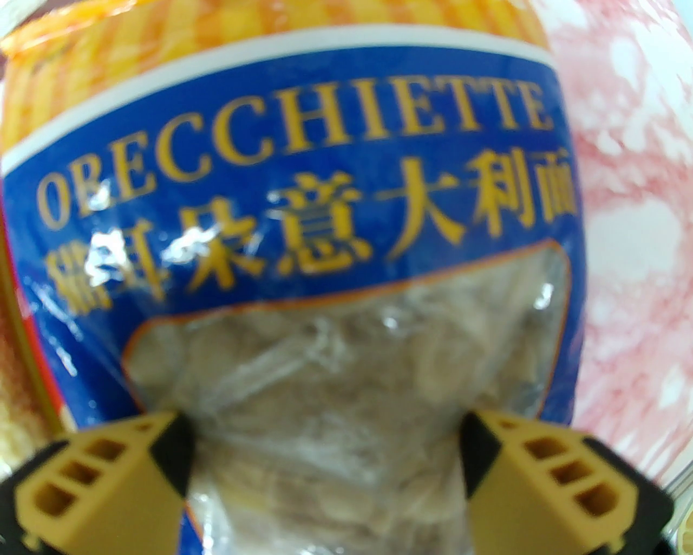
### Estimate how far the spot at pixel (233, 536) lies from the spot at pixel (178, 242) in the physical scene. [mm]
~89 mm

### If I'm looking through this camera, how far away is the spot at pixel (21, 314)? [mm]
~96 mm

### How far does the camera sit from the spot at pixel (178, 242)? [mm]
~70 mm

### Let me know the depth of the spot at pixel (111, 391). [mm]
~79 mm

